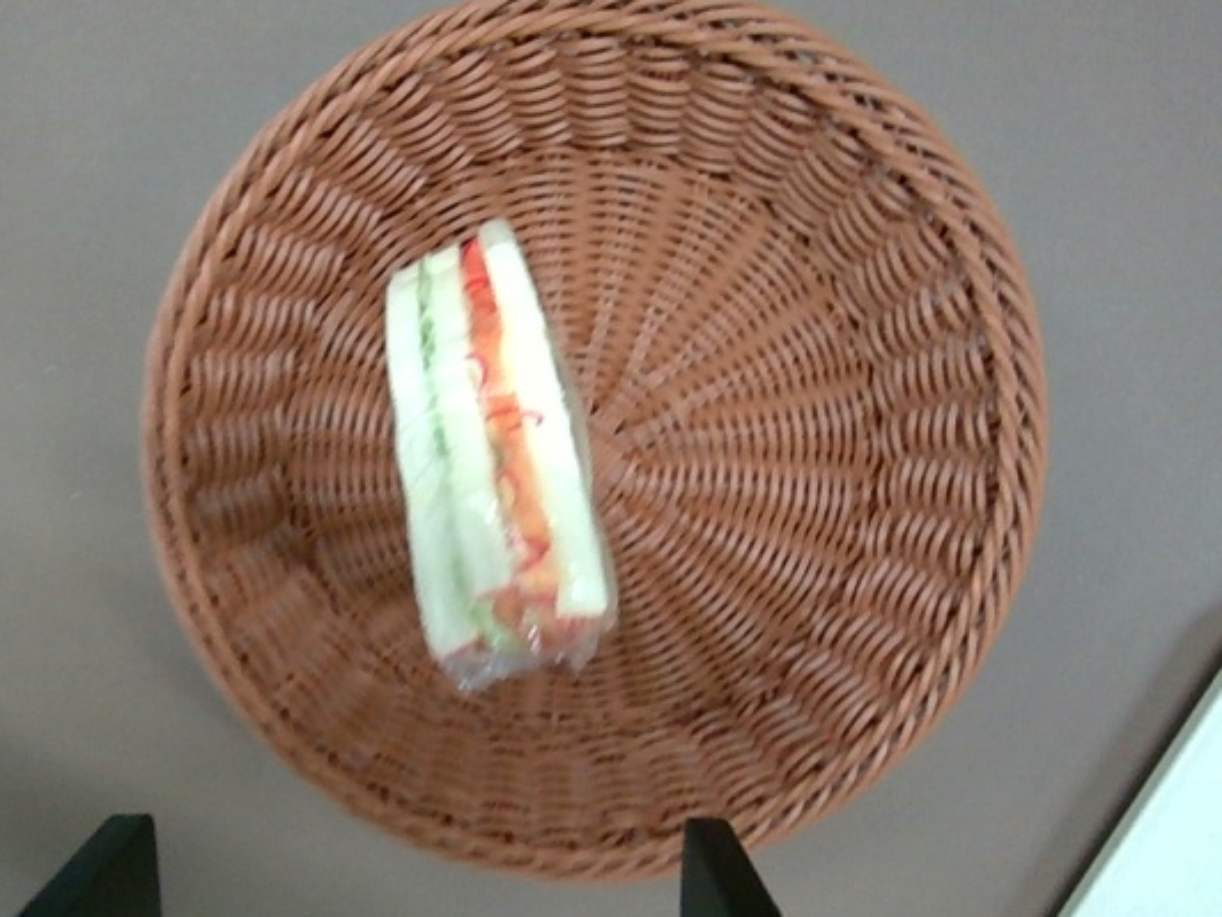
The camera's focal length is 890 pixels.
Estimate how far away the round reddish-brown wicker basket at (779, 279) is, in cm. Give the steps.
True span ≈ 28.7 cm
Edge pixels: (145, 429), (1043, 429)
Span in the image = 1043 − 145 = 898 px
Depth = focal length × true span / span in the image = 890 × 28.7 / 898 = 28.4 cm
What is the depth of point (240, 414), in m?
0.317
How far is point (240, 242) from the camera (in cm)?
28.7
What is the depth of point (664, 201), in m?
0.310
